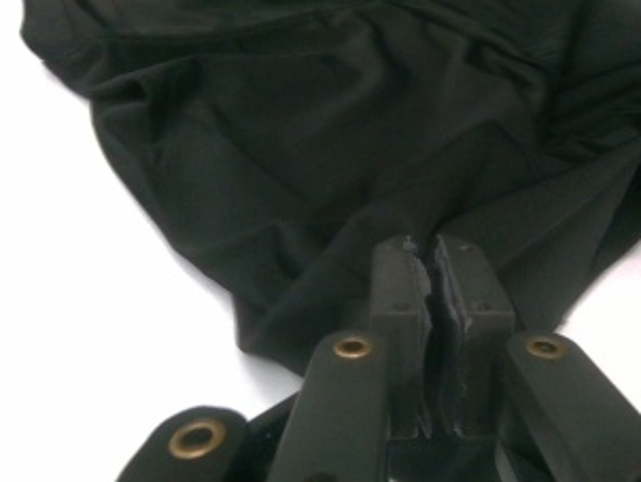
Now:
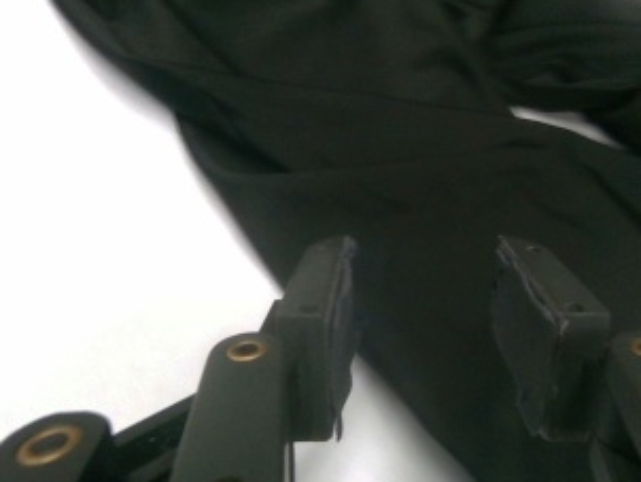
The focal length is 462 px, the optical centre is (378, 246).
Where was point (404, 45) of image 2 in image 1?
[463, 129]
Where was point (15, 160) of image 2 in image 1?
[94, 334]
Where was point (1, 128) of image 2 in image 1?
[78, 300]
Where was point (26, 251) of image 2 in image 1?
[113, 440]
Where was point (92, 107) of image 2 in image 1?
[161, 259]
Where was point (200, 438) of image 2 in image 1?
on the gripper
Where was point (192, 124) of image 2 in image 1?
[260, 262]
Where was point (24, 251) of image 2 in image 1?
[111, 441]
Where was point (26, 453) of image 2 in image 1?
on the gripper
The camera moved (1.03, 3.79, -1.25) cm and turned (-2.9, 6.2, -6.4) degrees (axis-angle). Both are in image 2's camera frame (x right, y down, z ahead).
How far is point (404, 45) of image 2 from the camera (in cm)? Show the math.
Match in image 1: (463, 129)
Lens distortion: small
Without the rotation = (463, 129) rotated by (2.9, -6.2, 6.4) degrees = (427, 113)
Disparity in y = 113 - 45 = 68 px
Pixels from centre = 113 - 246 = -133 px
Depth = (focal length * move down - pixels from centre * move ahead) / disparity = (462 * 3.79 - (-133) * (-1.25)) / 68 = (1750.98 - 166.25) / 68 = 1584.73 / 68 = 23.3 cm
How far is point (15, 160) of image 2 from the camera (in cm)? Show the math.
Match in image 1: (94, 334)
Lens distortion: small
Without the rotation = (94, 334) rotated by (2.9, -6.2, 6.4) degrees = (15, 279)
Disparity in y = 279 - 160 = 119 px
Pixels from centre = 279 - 246 = 33 px
Depth = (focal length * move down - pixels from centre * move ahead) / disparity = (462 * 3.79 - 33 * (-1.25)) / 119 = (1750.98 - (-41.25)) / 119 = 1792.23 / 119 = 15.1 cm
